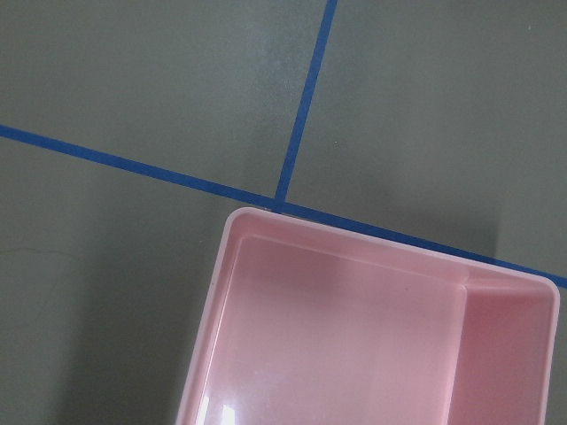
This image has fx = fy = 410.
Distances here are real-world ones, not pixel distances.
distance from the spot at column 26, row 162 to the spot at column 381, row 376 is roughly 369mm
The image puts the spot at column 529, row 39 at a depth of 429mm.
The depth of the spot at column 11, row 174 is 359mm.
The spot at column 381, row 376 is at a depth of 367mm.
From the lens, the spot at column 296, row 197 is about 382mm away.
